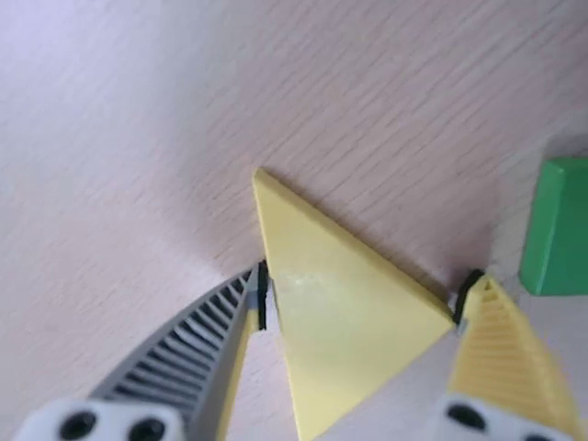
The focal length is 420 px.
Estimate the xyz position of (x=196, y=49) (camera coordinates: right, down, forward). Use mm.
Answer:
(-22, -41, 104)

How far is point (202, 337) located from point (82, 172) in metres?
0.062

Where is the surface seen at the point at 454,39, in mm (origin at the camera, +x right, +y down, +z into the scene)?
(40, -41, 98)

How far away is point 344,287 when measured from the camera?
0.120 m

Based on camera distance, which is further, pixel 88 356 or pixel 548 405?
pixel 88 356

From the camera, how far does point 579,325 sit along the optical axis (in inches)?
4.93

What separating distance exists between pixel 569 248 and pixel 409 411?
77mm

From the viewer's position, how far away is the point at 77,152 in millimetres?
119

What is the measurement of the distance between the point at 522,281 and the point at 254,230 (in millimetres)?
76

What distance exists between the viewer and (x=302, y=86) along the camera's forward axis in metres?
0.105

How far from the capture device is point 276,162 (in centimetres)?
11.4

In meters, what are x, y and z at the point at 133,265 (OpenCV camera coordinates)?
(-0.047, 0.016, 0.132)

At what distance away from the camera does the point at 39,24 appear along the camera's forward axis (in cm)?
10.5

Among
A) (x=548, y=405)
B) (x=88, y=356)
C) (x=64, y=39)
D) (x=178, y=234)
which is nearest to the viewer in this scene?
(x=548, y=405)

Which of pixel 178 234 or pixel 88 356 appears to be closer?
pixel 178 234

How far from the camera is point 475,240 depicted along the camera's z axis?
11.7 centimetres

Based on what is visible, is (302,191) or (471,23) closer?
(471,23)

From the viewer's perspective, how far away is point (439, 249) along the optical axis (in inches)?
4.71

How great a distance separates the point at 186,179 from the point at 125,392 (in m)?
0.059

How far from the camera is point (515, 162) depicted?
0.354 ft

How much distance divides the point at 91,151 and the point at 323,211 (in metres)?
0.068

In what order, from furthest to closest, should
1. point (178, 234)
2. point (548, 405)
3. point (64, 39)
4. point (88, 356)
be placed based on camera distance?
point (88, 356), point (178, 234), point (64, 39), point (548, 405)

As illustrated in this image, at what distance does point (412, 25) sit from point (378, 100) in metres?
0.018
